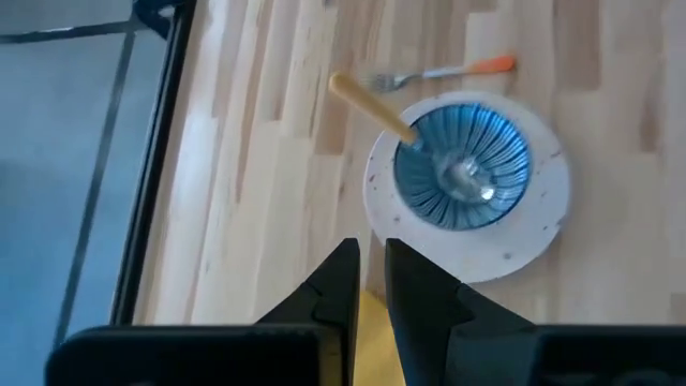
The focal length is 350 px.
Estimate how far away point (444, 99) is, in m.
0.40
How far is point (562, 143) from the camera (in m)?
0.35
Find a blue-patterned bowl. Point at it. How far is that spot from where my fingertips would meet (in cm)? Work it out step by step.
Where the fingertips would meet: at (377, 257), depth: about 11.0 cm
Blue-patterned bowl: at (467, 133), depth: about 34.5 cm
Forward = object depth - fingertip depth = 34.5 - 11.0 = 23.5 cm
Right of the fingertips: about 11.2 cm
Down from the fingertips: about -8.2 cm
Straight-line distance = sqrt(forward^2 + right^2 + down^2) = sqrt(23.5^2 + 11.2^2 + (-8.2)^2) = 27.3 cm
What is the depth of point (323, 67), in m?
0.45
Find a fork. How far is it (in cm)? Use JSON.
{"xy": [382, 82], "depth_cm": 42.4}
